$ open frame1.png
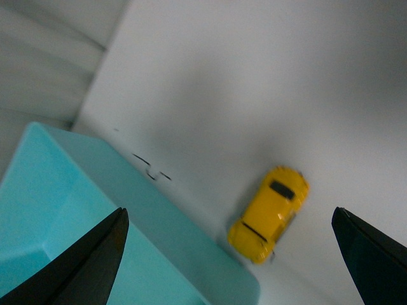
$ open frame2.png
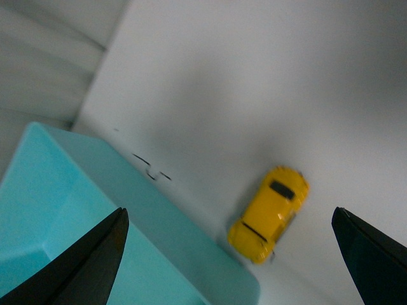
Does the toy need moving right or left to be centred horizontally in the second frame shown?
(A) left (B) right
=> A
